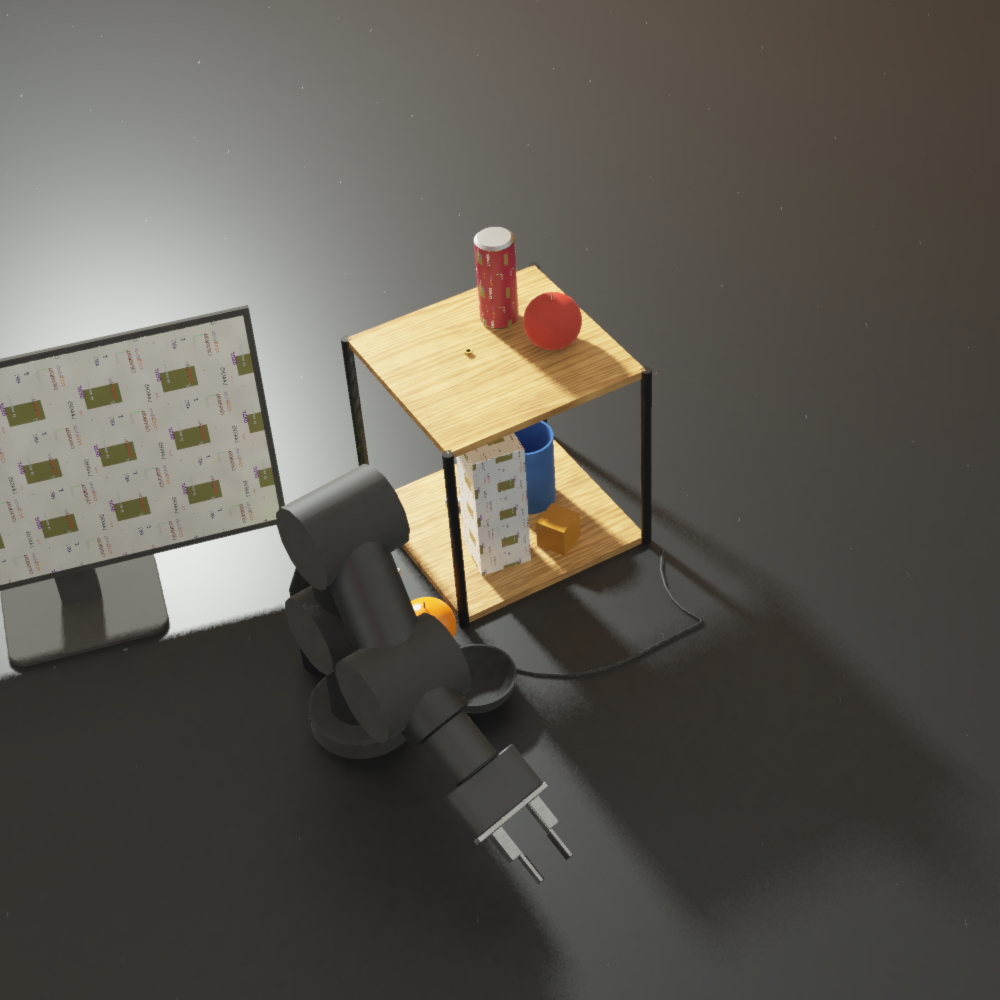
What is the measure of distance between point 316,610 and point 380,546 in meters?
0.147

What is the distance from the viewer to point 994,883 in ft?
6.946

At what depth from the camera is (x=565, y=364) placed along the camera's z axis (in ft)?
7.792

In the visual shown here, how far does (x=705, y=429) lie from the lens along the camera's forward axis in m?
2.738

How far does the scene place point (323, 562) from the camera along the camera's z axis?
79.94 inches

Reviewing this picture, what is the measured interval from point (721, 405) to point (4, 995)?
134.9cm

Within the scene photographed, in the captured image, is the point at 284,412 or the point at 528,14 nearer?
the point at 284,412

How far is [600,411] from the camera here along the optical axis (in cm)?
278.2

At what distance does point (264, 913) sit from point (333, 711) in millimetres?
285

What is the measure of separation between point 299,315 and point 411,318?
58.2cm

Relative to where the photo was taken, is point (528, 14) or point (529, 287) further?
point (528, 14)

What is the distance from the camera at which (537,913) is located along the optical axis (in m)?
2.121

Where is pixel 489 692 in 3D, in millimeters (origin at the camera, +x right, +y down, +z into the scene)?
(-14, 252, 2371)

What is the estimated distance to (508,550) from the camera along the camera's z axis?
2.506 metres

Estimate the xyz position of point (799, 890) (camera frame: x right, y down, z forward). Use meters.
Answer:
(0.351, 0.458, 2.125)

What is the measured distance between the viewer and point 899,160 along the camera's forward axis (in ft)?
10.657

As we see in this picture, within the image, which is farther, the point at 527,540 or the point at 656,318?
the point at 656,318

